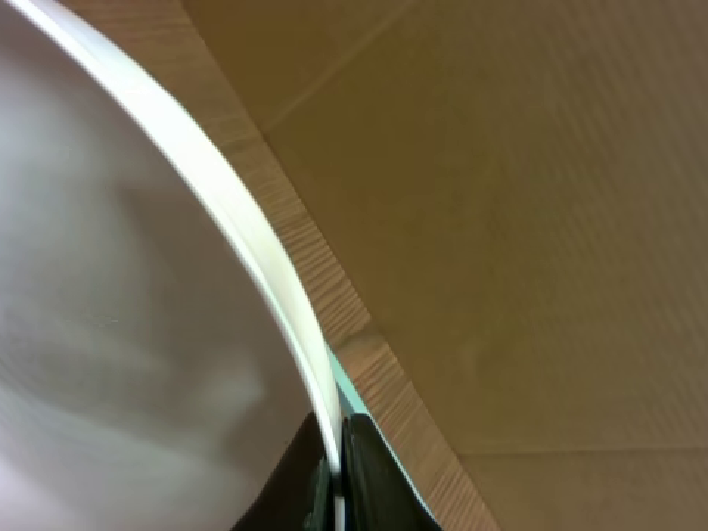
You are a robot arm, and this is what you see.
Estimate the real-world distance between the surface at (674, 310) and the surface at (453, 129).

18.5cm

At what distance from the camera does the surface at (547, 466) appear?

43.1cm

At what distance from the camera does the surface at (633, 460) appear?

37.9cm

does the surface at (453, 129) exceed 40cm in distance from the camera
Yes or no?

no

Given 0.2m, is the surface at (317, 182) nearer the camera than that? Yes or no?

no

